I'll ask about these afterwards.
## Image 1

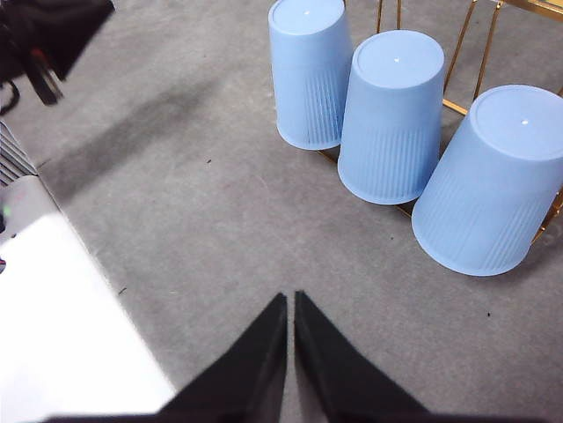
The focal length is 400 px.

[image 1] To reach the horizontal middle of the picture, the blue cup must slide left.
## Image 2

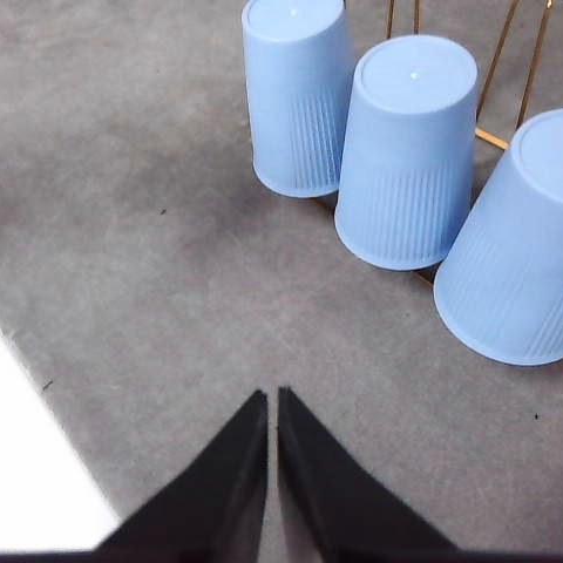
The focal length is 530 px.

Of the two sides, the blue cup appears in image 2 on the right.
